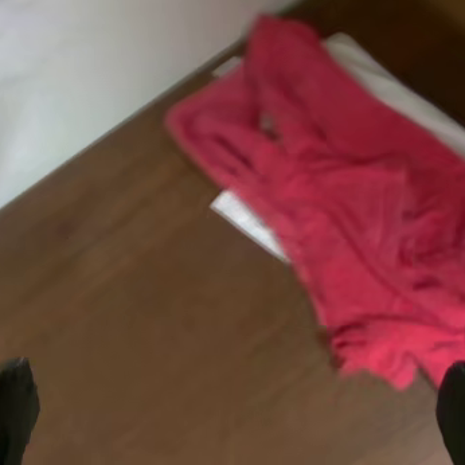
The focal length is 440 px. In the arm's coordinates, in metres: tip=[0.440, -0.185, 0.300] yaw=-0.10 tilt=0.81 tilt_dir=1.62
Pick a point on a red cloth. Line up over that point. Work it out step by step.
Red cloth: pixel (442, 288)
Going straight down, the gripper lands at: (290, 387)
Offset right in the picture ≈ 0.133 m
Offset up in the picture ≈ 0.080 m
Picture right, in the arm's axes = (cos(yaw), sin(yaw)) = (cos(-0.10), sin(-0.10)) = (0.995, -0.100)
Picture up, in the arm's axes = (-sin(yaw), cos(yaw)) = (0.100, 0.995)
Move = offset right · picture right + offset up · picture up = 0.133 · (0.995, -0.100) + 0.080 · (0.100, 0.995) = (0.140, 0.066) m
New position = tip + move = (0.440, -0.185) + (0.140, 0.066) = (0.580, -0.119) m
Distance to move = √(0.140² + 0.066²) = 0.155 m
Lined up before the move (within 0.02 m)? 0.155 ≥ 0.02, so no
